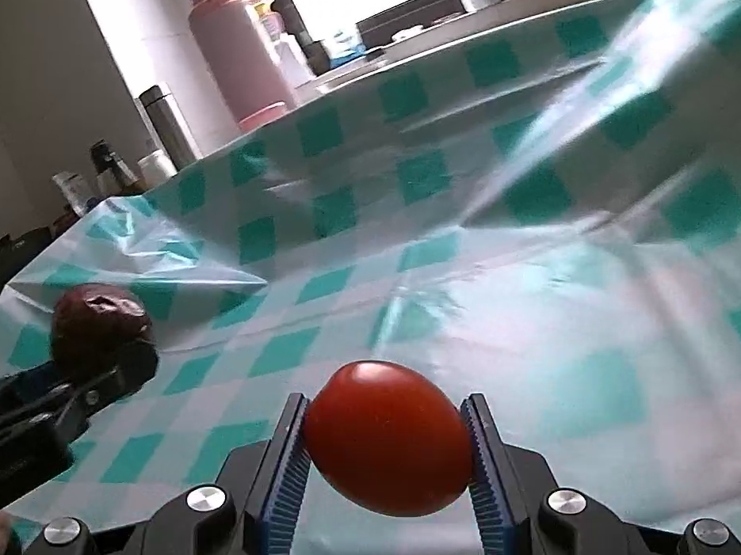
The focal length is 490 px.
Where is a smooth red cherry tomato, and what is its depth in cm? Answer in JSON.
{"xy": [384, 436], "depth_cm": 10.1}
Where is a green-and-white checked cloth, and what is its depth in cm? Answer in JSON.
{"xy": [710, 240], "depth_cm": 25.8}
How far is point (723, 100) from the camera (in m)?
0.26
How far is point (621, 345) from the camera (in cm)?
23.3
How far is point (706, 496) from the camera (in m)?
0.14
